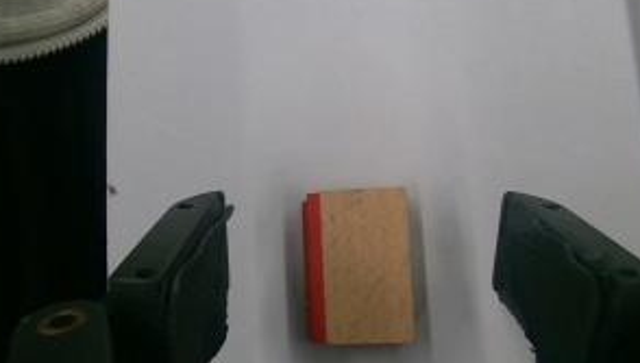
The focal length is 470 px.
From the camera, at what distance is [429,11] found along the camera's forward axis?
13.0 cm

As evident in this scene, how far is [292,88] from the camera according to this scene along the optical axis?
0.132 m

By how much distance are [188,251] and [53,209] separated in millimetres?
115

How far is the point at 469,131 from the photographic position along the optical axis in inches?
4.90

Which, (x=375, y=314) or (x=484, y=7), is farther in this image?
(x=484, y=7)

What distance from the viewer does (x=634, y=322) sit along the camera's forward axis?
63 millimetres

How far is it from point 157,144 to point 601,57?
12.2cm

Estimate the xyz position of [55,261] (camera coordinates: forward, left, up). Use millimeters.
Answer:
(161, 90, -28)

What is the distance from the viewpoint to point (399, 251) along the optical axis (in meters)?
0.107

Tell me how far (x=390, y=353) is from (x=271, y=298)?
3.4cm

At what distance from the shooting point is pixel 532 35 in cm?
12.6

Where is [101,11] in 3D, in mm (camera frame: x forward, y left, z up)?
(197, 90, 70)

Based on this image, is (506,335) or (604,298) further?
(506,335)

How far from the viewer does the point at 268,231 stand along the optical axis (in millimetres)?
127

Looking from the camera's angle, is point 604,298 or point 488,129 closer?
point 604,298

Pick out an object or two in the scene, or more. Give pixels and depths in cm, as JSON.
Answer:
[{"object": "small red-edged wooden block", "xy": [360, 266], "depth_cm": 10.7}]

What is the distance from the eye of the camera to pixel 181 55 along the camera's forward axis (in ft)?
0.450
